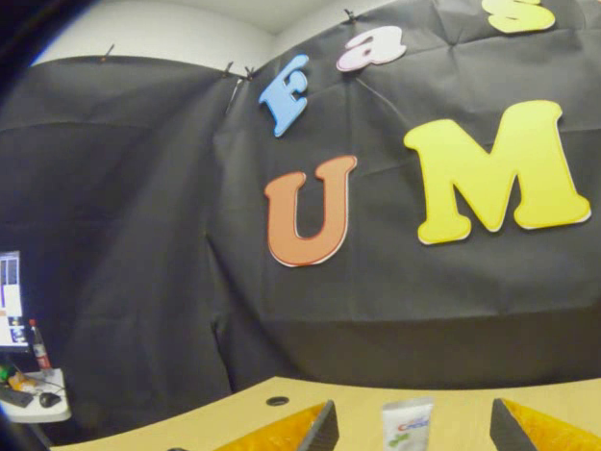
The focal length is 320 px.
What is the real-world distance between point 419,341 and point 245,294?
54.5cm

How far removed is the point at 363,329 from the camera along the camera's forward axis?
0.615 metres

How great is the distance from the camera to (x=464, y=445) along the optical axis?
0.861 feet

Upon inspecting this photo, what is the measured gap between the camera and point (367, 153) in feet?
2.480

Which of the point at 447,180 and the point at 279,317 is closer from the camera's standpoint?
the point at 447,180

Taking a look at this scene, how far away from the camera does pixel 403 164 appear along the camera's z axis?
26.66 inches

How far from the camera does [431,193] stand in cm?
61.5

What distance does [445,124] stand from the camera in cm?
62.4

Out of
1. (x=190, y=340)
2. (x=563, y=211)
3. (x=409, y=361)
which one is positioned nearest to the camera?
(x=563, y=211)

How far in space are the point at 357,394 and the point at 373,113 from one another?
779mm

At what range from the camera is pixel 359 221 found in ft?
2.346

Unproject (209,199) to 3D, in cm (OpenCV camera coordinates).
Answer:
(-36.6, -12.1, 117.8)

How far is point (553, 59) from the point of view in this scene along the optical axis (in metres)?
0.453

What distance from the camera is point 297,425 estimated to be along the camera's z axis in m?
0.110

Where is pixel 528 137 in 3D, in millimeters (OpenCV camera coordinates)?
(433, -228, 480)

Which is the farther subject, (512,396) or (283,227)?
(283,227)

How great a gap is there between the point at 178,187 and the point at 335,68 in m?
0.727

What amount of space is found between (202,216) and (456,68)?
987 millimetres

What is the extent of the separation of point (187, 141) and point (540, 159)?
1236mm

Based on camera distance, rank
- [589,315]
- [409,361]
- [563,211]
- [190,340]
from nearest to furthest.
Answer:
[589,315], [563,211], [409,361], [190,340]

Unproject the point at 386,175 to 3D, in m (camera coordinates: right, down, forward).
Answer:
(0.194, -0.136, 0.700)

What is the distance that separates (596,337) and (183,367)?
1.144 metres

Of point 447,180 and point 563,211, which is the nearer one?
point 563,211
